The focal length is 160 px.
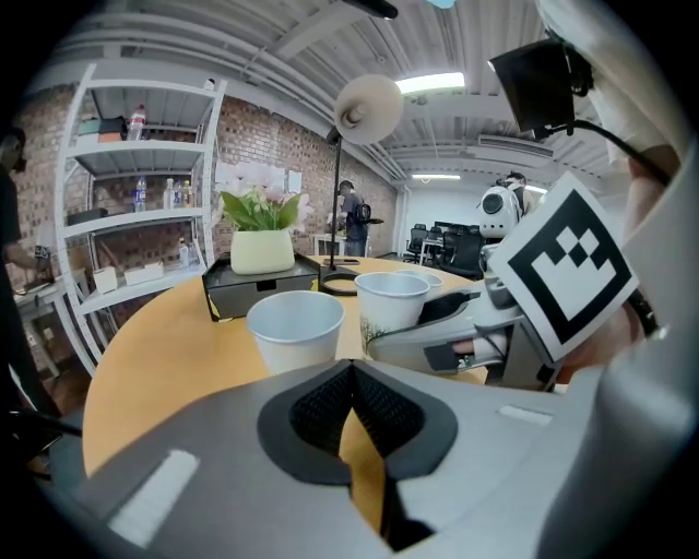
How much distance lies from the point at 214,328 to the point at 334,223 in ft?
1.298

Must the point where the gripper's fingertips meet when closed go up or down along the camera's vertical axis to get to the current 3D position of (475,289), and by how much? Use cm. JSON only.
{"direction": "up", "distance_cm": 4.4}

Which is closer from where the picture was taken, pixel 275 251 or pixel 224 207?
pixel 224 207

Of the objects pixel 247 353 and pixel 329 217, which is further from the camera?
pixel 329 217

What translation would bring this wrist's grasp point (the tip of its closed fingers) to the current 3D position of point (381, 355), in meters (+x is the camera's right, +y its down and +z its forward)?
(0.019, 0.008, 0.016)

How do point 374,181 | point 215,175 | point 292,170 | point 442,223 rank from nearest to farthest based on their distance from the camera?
1. point 215,175
2. point 292,170
3. point 374,181
4. point 442,223

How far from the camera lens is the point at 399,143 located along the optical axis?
2.895 m

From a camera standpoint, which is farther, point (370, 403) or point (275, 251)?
point (275, 251)

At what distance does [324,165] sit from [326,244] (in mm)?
1278

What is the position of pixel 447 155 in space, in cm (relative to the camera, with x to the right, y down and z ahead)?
(204.6, -257.9, 262.7)

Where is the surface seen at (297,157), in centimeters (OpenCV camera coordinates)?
(-67.9, -163.8, 185.9)

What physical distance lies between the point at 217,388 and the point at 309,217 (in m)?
2.456

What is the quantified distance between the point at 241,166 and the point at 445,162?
15.805 ft

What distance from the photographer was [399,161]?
3300 millimetres

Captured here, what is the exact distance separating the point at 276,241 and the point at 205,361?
21.6 centimetres

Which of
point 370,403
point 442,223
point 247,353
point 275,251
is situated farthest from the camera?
point 442,223

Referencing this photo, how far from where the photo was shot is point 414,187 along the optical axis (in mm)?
4394

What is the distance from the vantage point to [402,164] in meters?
3.788

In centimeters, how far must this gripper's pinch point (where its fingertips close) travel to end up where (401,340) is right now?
3.2

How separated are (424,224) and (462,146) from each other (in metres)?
2.592

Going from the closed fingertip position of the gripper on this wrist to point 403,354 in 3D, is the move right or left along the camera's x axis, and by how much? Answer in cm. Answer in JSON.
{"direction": "right", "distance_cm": 3.2}

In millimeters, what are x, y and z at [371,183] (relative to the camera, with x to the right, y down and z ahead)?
(563, -2304, 3605)

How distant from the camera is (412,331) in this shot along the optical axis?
11.6 cm

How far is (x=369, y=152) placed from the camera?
2.854 m

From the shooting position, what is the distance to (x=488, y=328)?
0.239 feet

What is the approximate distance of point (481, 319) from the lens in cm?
8.0

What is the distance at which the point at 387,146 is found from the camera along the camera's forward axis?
3.097 metres
